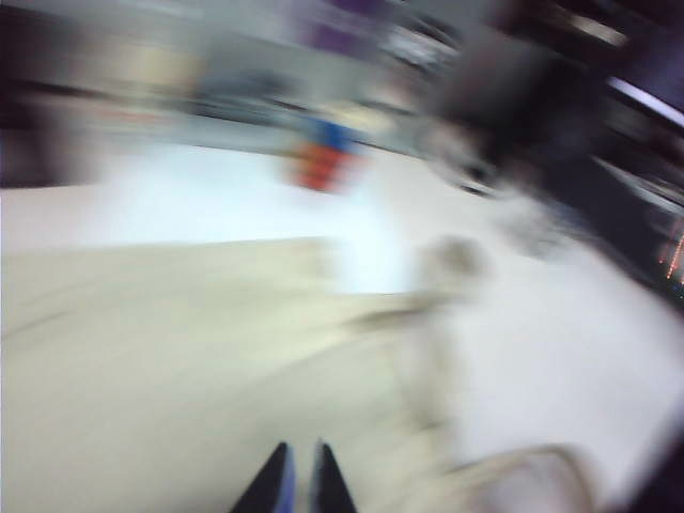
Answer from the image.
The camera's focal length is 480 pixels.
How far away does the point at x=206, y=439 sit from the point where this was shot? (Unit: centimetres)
29.0
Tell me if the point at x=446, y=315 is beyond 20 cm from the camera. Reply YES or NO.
YES
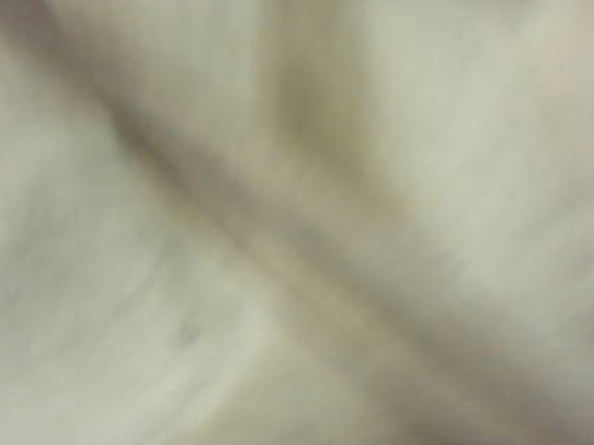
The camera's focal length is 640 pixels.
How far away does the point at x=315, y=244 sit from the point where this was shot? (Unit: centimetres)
20.4
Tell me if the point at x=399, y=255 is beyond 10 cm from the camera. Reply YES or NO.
YES
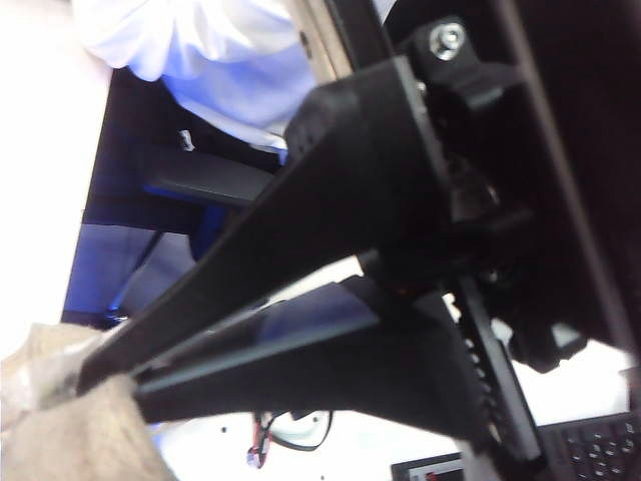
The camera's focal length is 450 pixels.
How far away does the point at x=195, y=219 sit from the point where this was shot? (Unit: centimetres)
84.0
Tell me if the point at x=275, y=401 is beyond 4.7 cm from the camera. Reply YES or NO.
YES
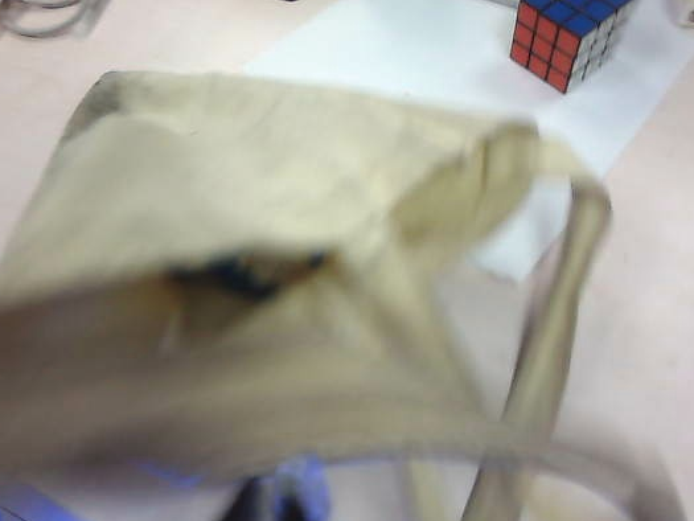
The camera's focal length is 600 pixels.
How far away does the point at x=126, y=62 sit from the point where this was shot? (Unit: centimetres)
54.6
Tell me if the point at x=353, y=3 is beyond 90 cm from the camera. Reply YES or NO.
NO
